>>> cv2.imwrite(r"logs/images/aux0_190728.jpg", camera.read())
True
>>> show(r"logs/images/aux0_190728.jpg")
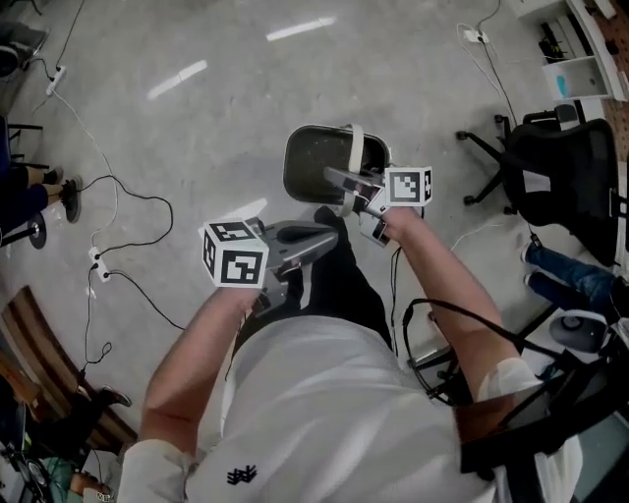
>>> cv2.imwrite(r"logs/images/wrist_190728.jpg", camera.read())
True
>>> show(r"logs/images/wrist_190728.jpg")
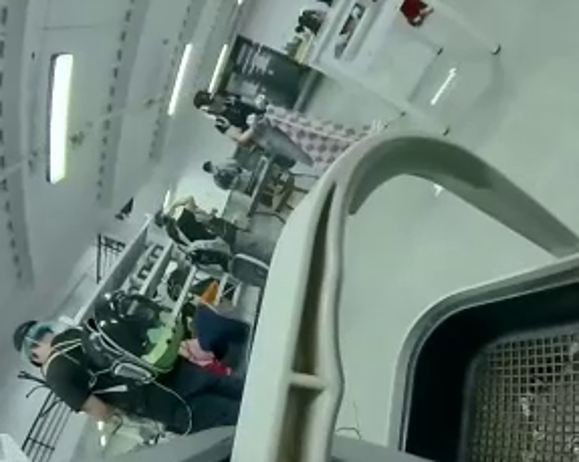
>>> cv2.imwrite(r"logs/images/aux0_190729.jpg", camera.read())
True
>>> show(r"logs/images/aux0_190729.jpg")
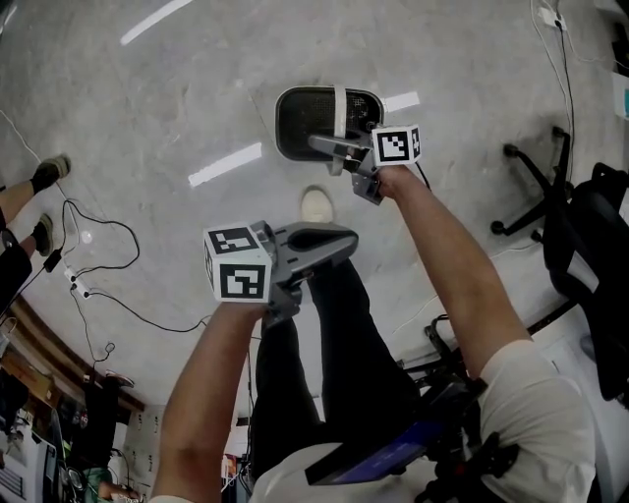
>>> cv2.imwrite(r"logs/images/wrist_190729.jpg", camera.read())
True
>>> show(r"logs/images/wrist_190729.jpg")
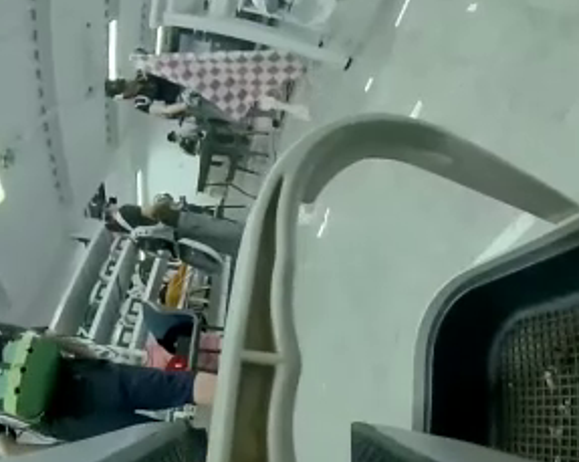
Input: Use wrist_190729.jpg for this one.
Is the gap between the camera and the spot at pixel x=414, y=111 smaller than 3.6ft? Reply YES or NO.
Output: YES
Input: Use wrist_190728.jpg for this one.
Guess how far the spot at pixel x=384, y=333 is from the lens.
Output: about 4.5ft
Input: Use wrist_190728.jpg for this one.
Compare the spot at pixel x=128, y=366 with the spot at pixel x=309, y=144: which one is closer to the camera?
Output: the spot at pixel x=128, y=366
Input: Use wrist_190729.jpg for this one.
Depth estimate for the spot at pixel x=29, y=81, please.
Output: about 9.8ft
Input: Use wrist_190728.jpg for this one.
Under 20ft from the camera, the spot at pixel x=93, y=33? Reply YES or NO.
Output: YES
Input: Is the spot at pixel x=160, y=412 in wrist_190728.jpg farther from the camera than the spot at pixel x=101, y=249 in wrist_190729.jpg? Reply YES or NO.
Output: NO
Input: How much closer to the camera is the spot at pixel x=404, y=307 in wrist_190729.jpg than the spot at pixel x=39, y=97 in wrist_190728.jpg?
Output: 5.0ft
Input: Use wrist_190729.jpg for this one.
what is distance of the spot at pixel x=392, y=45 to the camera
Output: about 2.9ft
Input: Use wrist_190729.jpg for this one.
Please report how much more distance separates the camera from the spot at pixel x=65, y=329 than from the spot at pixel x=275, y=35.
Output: about 4.8ft
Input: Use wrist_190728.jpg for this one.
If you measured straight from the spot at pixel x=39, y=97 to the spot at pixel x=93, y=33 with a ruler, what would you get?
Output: about 4.4ft
